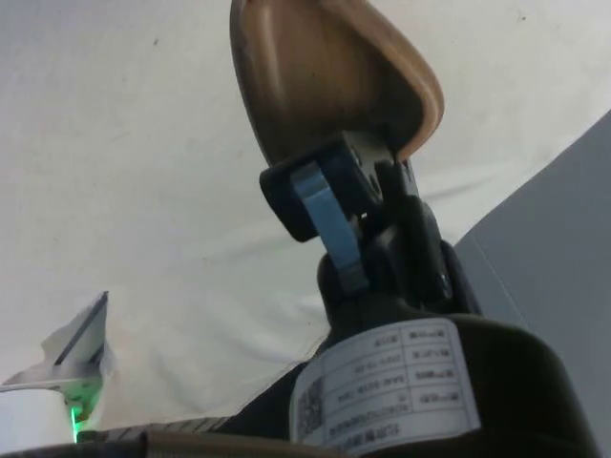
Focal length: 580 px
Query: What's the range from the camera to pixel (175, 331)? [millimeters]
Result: 720
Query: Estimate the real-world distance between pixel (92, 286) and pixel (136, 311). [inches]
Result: 3
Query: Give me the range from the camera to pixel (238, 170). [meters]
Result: 0.50
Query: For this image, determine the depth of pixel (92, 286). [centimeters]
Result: 57
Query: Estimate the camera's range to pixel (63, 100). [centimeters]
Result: 38
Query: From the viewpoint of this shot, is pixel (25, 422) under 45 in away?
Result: yes
